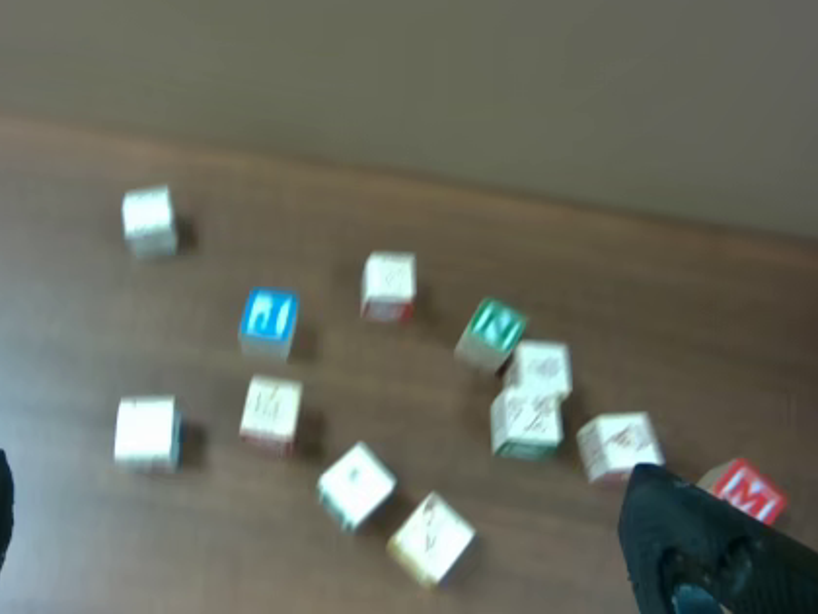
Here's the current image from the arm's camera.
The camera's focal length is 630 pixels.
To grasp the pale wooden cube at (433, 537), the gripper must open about 3.8 centimetres.
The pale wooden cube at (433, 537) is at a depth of 32.0 centimetres.
